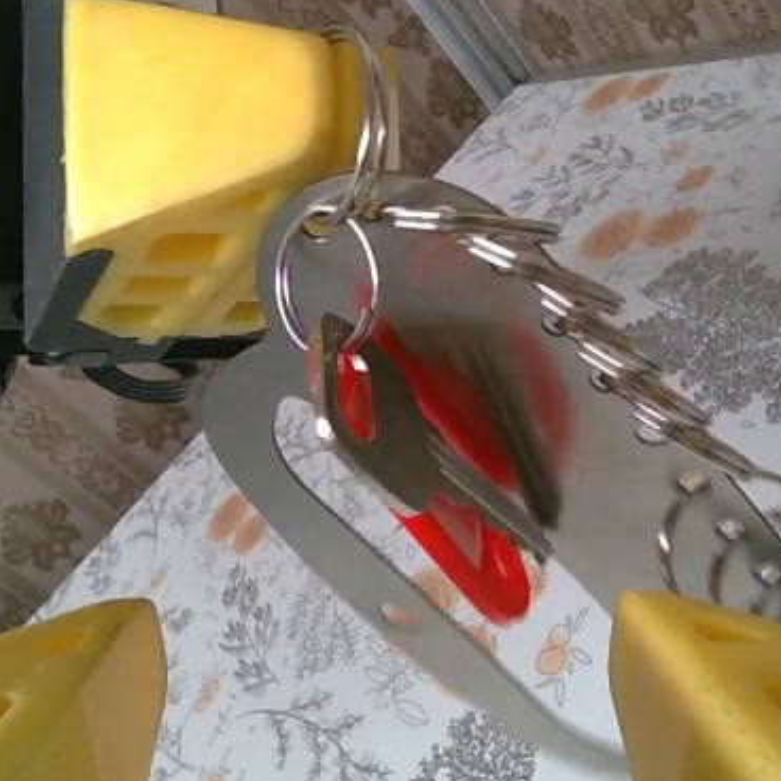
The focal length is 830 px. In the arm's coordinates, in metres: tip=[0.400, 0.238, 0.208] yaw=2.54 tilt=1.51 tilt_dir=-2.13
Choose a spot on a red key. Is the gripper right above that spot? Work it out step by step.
Red key: pixel (474, 542)
Spot straight below the gripper: below the picture
Offset right in the picture ~ 0.008 m
Offset up in the picture ~ 0.017 m
Picture right, in the arm's axes = (cos(yaw), sin(yaw)) = (cos(2.54), sin(2.54)) = (-0.824, 0.566)
Picture up, in the arm's axes = (-sin(yaw), cos(yaw)) = (-0.566, -0.824)
Move = offset right * picture right + offset up * picture up = 0.008 * (-0.824, 0.566) + 0.017 * (-0.566, -0.824) = (-0.016, -0.009) m
Goal = tip + move = (0.400, 0.238) + (-0.016, -0.009) = (0.384, 0.229) m
Distance to move = sqrt((-0.016)**2 + (-0.009)**2) = 0.018 m
Lined up (within 0.02 m)? 0.018 < 0.02, so yes
